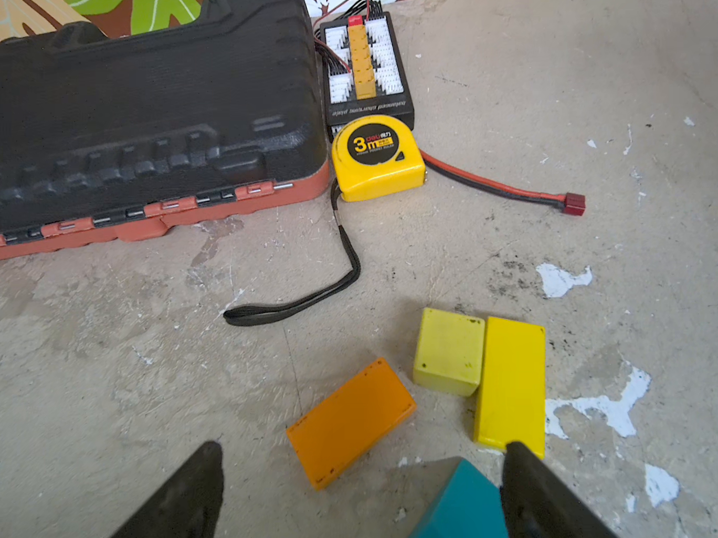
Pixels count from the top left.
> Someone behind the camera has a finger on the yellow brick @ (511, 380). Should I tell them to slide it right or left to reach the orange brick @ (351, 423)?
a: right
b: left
b: left
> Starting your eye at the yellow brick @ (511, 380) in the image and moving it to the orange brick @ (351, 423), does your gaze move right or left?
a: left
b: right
a: left
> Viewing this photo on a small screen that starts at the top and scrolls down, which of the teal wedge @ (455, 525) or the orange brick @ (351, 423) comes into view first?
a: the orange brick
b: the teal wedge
a: the orange brick
